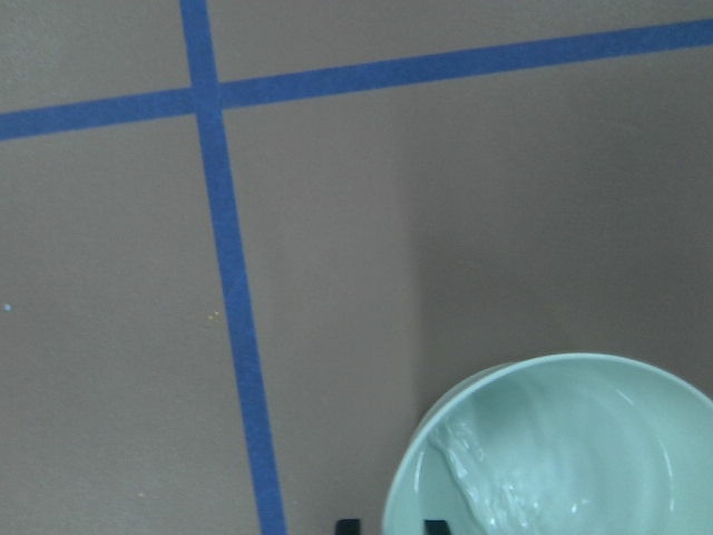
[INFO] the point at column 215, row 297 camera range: 20.2 cm
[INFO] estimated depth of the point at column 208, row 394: 20.3 cm
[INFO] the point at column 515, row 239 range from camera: 20.3 cm
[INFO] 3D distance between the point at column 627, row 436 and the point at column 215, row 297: 16.8 cm
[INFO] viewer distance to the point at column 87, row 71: 19.8 cm
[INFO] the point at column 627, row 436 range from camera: 19.8 cm
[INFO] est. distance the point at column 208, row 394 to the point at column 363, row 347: 6.3 cm
